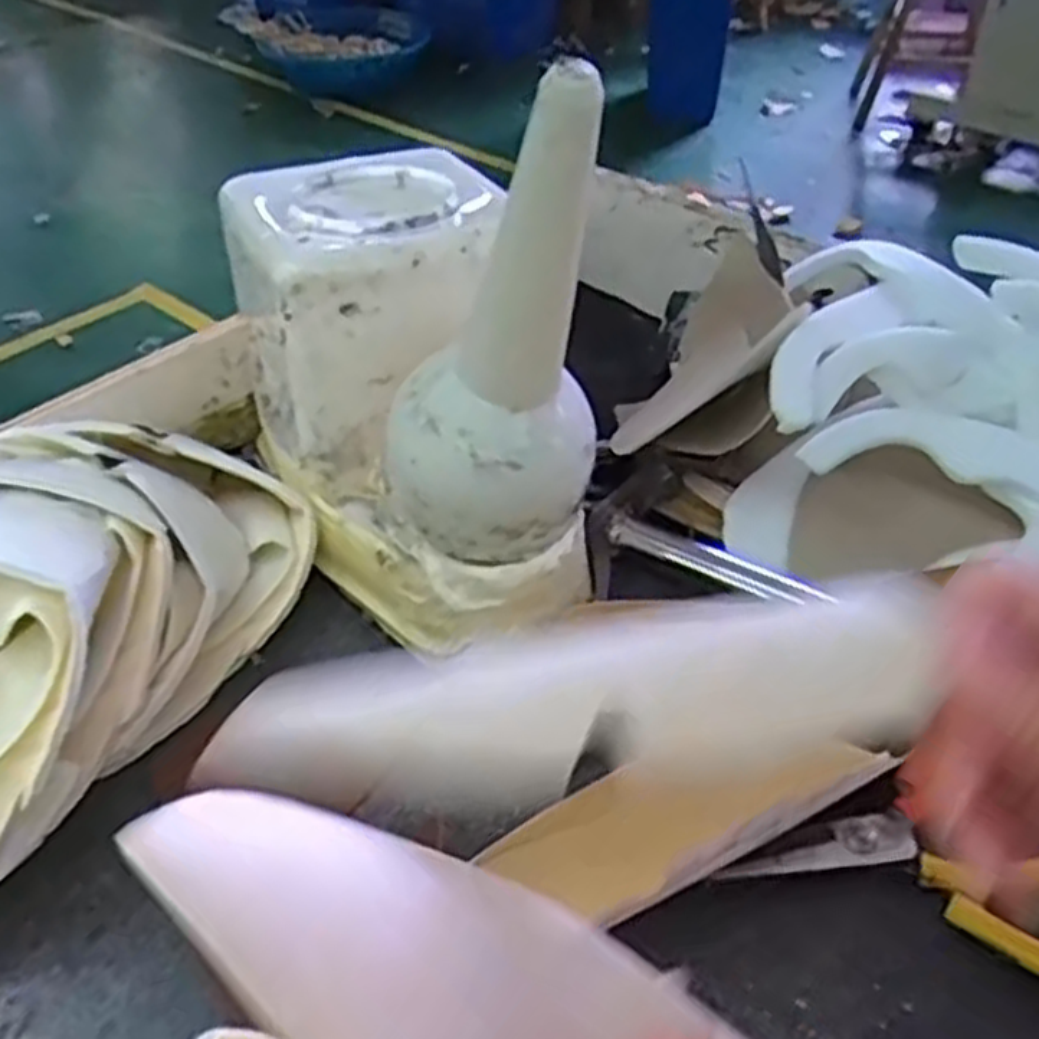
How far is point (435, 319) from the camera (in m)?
0.411
